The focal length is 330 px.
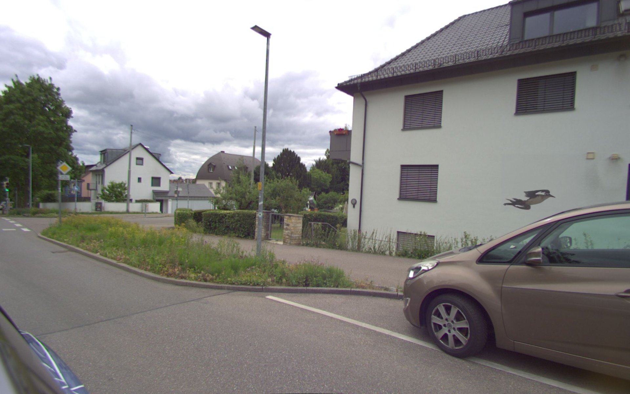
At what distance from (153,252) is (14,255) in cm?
511

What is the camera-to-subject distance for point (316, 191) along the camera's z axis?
68.0 metres

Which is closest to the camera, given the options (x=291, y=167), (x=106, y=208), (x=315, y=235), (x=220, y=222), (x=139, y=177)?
(x=315, y=235)

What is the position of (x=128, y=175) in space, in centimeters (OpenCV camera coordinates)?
(-2383, -256, 4295)

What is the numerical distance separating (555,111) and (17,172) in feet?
135

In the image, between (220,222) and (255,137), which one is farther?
(255,137)

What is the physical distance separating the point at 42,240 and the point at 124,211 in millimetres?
23986

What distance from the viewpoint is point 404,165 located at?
524 inches

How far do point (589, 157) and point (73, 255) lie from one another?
15.8 meters

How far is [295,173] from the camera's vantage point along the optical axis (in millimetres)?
60704

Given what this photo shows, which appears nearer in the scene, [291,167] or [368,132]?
[368,132]

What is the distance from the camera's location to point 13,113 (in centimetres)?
3065

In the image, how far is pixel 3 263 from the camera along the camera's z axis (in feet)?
28.6

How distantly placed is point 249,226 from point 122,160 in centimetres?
3620

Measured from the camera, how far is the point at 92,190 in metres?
50.7

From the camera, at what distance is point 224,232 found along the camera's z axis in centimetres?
1541

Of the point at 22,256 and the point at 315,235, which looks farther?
the point at 315,235

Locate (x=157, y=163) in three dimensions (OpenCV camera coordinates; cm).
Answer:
(-2101, -440, 4523)

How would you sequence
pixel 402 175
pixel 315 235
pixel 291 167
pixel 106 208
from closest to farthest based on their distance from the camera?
pixel 402 175 → pixel 315 235 → pixel 106 208 → pixel 291 167

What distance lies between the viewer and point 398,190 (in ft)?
44.3

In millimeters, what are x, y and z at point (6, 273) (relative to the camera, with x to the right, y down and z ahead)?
(-6786, 1697, 7324)

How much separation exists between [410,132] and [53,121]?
36.3 meters

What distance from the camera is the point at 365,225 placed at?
14.4m
